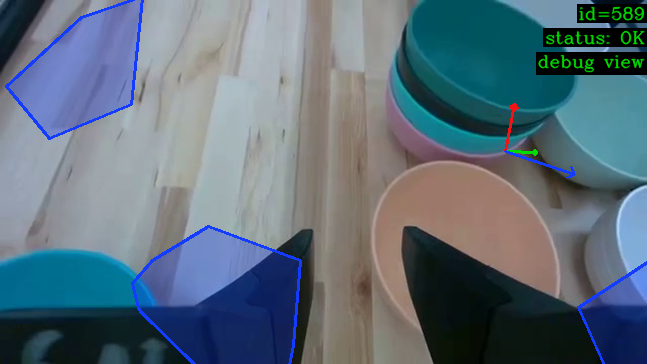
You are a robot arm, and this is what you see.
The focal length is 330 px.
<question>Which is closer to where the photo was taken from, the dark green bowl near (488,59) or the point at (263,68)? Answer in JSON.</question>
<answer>{"answer": "dark green bowl near (488,59)"}</answer>
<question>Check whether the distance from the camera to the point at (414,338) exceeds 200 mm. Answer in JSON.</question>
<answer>{"answer": true}</answer>
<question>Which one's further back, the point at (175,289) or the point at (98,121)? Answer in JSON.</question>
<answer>{"answer": "point at (98,121)"}</answer>
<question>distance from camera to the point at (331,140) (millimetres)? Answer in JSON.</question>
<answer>{"answer_mm": 364}</answer>
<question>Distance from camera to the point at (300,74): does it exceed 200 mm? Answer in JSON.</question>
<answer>{"answer": true}</answer>
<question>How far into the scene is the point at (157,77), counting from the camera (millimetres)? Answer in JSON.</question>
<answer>{"answer_mm": 373}</answer>
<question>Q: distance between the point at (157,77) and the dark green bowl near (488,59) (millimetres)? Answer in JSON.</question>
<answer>{"answer_mm": 368}</answer>
